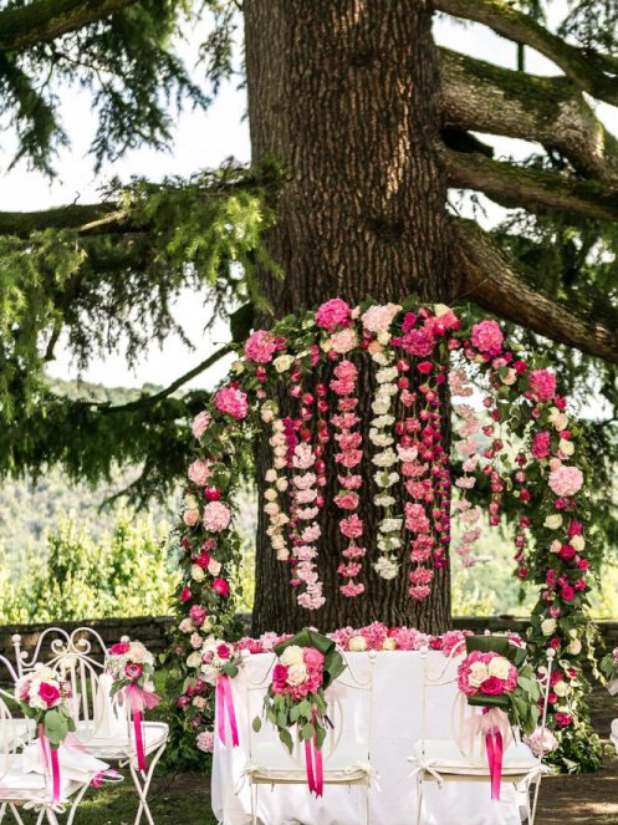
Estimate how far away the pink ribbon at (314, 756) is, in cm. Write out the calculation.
Edges: (313, 715), (319, 796)
True size ≈ 28.6 cm
Size in the image = √((319 − 313)² + (796 − 715)²) = 81 px
Focal length ≈ 1350 px
Depth = focal length × true size / size in the image = 1350 × 28.6 / 81 = 476.7 cm
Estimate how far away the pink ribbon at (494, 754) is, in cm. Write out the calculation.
Edges: (494, 708), (494, 801)
True size ≈ 33.2 cm
Size in the image = 801 − 708 = 93 px
Depth = focal length × true size / size in the image = 1350 × 33.2 / 93 = 481.9 cm
